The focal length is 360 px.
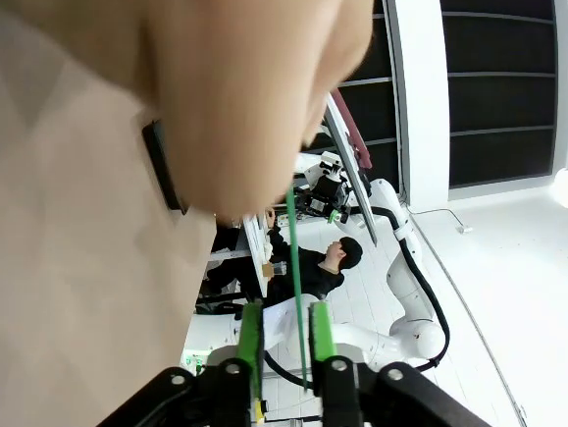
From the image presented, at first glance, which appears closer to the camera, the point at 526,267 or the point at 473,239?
the point at 526,267

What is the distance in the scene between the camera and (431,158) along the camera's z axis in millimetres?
4549

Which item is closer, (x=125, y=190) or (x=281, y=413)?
(x=125, y=190)

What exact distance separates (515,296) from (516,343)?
637 mm

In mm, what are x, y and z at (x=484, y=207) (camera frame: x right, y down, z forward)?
(2910, -108, 4622)

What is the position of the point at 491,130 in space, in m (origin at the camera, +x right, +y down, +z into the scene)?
(3.035, -1.250, 4.503)

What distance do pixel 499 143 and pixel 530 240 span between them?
1614 millimetres

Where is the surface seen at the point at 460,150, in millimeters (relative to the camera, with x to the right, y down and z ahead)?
(2568, -936, 4705)

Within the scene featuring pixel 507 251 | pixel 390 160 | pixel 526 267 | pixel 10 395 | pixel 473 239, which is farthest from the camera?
pixel 390 160

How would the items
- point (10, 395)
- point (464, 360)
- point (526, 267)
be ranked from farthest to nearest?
1. point (526, 267)
2. point (464, 360)
3. point (10, 395)

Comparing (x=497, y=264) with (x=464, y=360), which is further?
(x=497, y=264)

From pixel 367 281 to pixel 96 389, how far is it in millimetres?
3883

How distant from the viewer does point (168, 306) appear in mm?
560

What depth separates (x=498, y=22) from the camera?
3.70 meters

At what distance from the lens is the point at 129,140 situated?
0.52 meters

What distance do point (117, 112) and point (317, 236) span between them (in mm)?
4150

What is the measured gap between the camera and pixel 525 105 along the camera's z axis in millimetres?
4266

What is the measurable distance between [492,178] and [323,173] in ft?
16.94

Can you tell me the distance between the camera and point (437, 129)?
434.9 centimetres

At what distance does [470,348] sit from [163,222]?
312.1cm

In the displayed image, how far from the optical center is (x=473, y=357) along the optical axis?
2.68 meters

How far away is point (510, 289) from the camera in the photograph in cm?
322.7

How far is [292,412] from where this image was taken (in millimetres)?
2757
